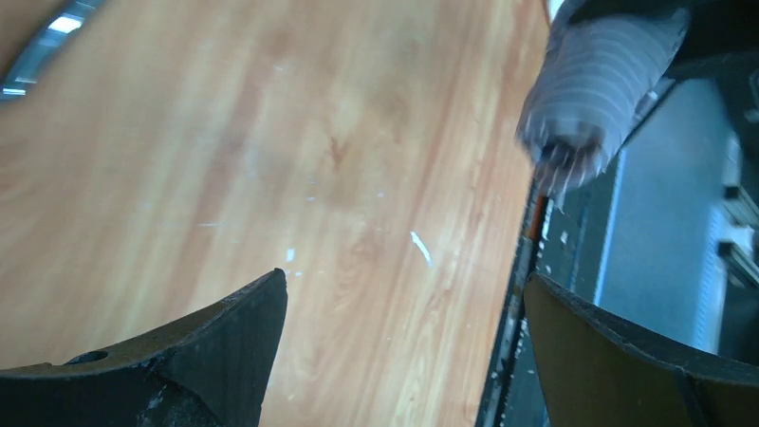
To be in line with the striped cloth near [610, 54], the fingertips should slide 9.2 cm right.
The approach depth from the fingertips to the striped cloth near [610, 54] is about 9.8 cm.
